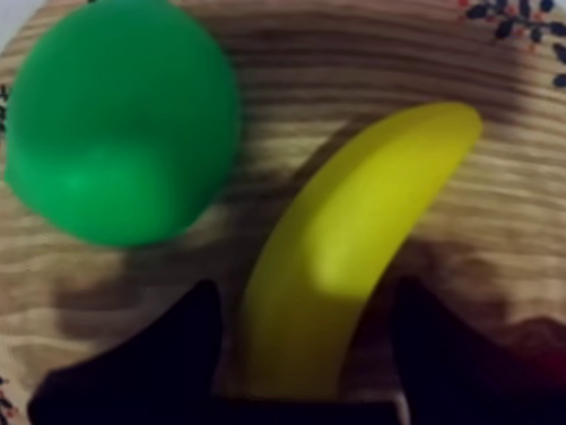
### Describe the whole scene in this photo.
A banana-shaped object and a rounded object rest on a surface with a wood-grain look and leafy decorations near its edges. Dark gripper fingers reach in from the bottom, on either side of the banana shape. The picture is rather blurry.

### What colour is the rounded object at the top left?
Green

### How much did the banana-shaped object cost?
I can't tell its price from the photo.

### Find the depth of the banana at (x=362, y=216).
104 millimeters

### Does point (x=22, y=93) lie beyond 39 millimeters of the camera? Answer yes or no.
yes

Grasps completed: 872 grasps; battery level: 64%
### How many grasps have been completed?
872 grasps have been completed.

